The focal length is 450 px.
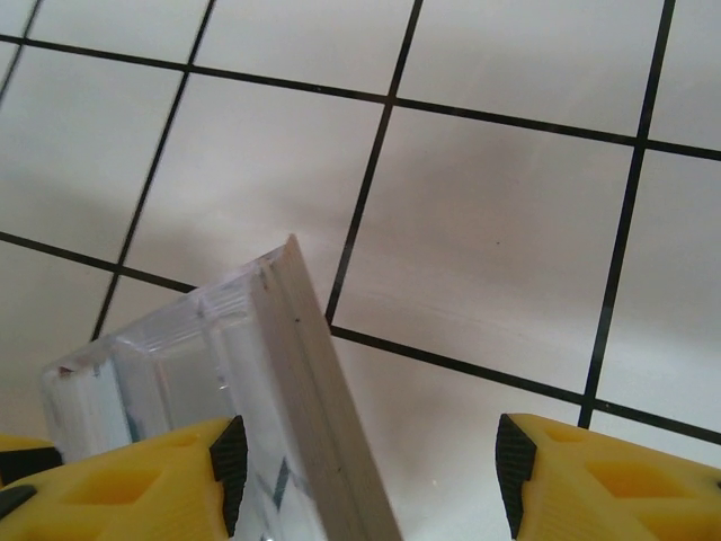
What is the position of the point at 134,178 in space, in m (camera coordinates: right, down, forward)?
(-0.105, -0.045, 0.205)

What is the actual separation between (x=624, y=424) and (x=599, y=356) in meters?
0.024

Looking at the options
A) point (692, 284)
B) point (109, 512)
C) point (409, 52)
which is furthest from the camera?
point (409, 52)

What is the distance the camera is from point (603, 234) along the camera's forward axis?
16.6cm

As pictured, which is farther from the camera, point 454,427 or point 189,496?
point 454,427

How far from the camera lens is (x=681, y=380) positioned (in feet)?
0.502

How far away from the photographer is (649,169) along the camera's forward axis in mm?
167

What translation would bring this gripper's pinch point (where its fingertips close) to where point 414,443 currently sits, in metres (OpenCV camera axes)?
(0.018, 0.028, 0.071)

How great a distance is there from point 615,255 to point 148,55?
228 mm

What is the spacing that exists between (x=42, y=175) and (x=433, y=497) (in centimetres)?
22.9

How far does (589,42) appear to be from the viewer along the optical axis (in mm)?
179

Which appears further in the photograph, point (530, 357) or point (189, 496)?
point (530, 357)

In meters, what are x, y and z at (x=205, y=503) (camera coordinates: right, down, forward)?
(-0.025, 0.038, 0.073)

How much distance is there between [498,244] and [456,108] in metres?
0.060

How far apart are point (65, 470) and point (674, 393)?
17.6 cm

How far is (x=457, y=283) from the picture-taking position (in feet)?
0.564

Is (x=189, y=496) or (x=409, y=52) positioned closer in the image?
(x=189, y=496)

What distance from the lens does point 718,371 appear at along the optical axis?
152 mm

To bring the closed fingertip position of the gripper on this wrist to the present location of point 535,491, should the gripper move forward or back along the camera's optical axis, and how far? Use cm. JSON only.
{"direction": "back", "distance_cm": 2.0}

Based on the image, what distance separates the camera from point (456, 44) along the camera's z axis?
7.44 inches

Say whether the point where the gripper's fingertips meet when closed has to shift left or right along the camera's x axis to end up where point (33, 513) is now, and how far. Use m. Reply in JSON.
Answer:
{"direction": "left", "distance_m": 0.045}

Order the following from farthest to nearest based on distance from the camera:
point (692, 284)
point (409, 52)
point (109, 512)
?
point (409, 52)
point (692, 284)
point (109, 512)

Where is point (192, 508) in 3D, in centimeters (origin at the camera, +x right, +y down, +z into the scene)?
(-2.6, 3.6, 6.7)

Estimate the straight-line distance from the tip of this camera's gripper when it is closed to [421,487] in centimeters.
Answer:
8.3

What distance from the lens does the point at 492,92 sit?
0.183m

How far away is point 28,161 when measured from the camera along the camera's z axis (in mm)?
217

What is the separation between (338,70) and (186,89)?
0.073 meters
